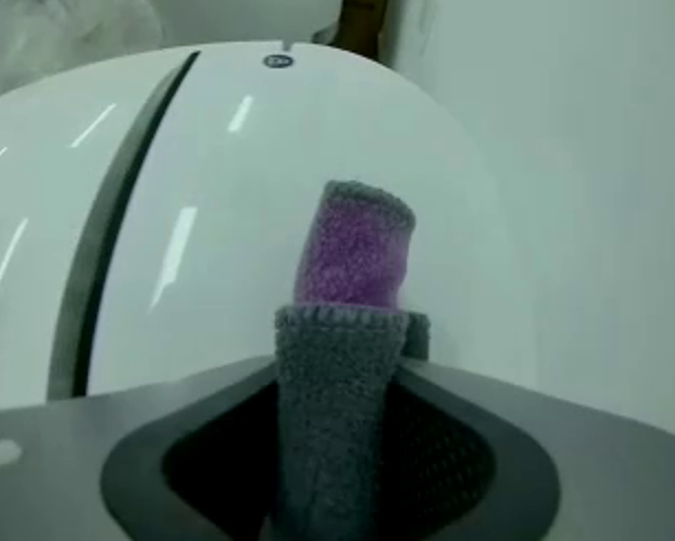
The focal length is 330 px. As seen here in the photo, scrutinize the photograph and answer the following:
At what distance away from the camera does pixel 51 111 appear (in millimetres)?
201

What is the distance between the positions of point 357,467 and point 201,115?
0.184 m

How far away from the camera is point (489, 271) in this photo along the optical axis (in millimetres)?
169

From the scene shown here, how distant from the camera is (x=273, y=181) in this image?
161 mm

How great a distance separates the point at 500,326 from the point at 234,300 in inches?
4.97

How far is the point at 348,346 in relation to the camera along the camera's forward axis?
86 millimetres

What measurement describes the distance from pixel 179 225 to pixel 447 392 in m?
0.129

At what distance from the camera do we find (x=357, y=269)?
0.312 ft

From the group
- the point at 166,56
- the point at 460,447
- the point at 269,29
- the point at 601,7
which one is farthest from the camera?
the point at 269,29

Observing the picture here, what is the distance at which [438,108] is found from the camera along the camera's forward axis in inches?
8.04

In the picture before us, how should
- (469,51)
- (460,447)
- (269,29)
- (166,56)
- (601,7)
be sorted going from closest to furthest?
(460,447) → (601,7) → (166,56) → (469,51) → (269,29)

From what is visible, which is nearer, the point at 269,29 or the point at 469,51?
the point at 469,51

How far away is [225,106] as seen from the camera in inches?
6.87

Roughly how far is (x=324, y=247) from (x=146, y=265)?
9.0cm

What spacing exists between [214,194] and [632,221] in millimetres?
189

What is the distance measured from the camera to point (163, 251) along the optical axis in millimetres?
140

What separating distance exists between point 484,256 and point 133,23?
5.304 feet

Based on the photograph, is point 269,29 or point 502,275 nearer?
point 502,275

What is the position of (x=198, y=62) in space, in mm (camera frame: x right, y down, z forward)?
(-100, -143, 194)

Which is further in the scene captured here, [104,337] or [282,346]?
[104,337]

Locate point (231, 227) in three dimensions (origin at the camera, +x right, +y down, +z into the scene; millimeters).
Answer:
(-49, -19, 149)

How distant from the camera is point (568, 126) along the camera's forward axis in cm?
14.7

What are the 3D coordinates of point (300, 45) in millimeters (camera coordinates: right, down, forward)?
(-30, -172, 217)
